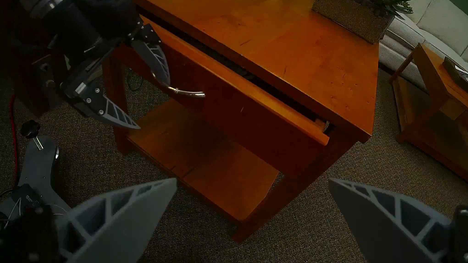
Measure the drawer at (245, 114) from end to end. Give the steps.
Actual span ≈ 25.6 cm
Endpoints: (169, 66), (315, 158)
Span in pixels = sqrt((315 - 169)^2 + (158 - 66)^2) = 173 px
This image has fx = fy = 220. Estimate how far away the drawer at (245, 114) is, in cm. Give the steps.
Depth = focal length * actual span / span in pixels = 220 * 25.6 / 173 = 32.6 cm
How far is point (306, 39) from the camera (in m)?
0.423
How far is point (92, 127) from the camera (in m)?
0.799
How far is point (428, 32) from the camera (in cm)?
223.7
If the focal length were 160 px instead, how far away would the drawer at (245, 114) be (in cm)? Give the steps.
Depth = focal length * actual span / span in pixels = 160 * 25.6 / 173 = 23.7 cm
